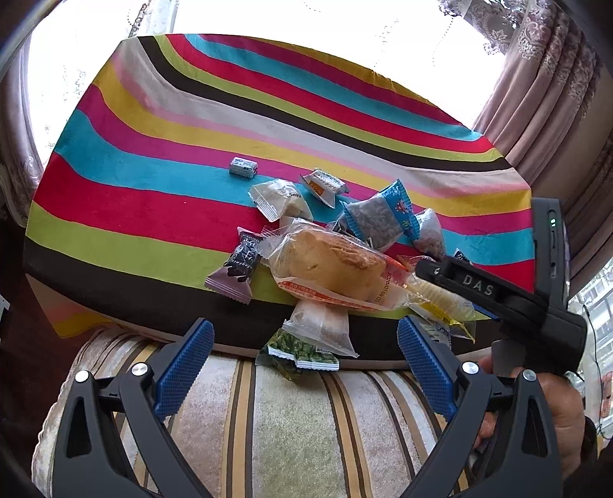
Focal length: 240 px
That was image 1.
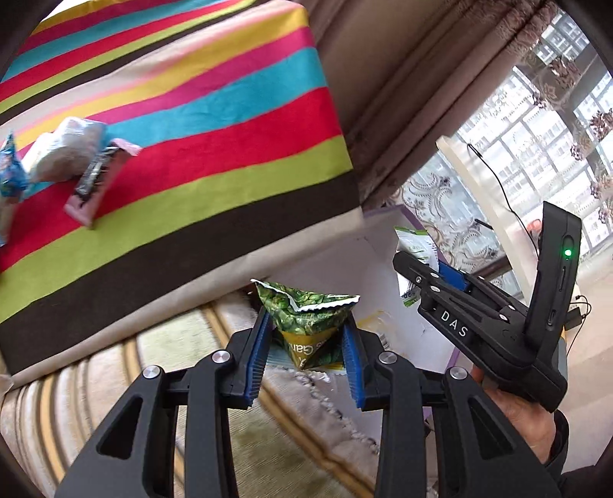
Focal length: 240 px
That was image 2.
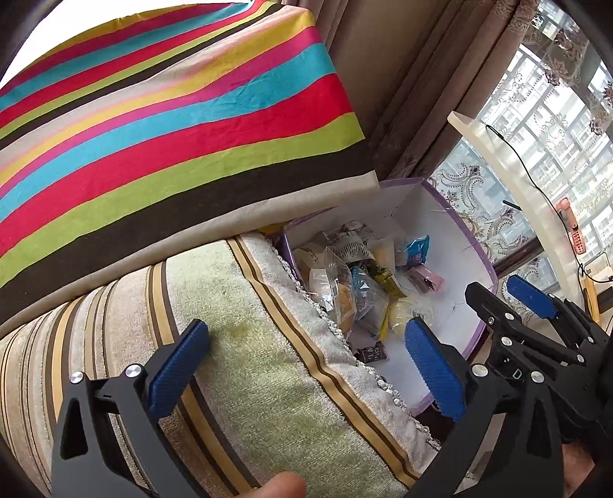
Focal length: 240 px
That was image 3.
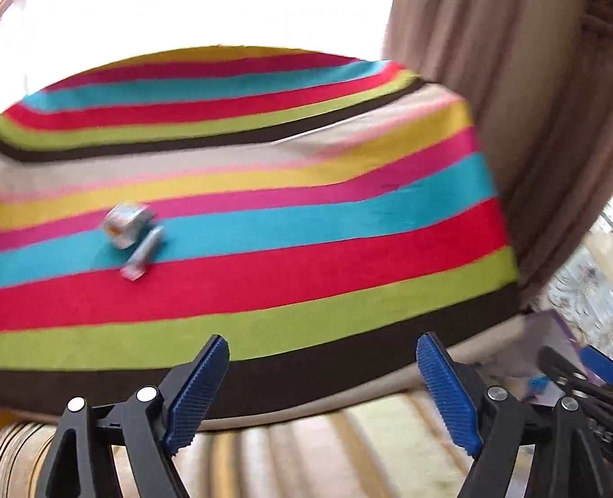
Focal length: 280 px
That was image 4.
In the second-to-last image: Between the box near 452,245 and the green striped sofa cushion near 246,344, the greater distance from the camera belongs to the box.
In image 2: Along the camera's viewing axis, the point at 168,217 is 16.8 cm out.
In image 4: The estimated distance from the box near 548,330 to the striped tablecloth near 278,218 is 47.2 cm.
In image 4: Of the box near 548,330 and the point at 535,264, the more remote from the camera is the point at 535,264.
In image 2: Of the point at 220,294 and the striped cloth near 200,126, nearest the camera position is the point at 220,294.
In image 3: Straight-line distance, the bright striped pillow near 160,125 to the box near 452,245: 50.8 cm.
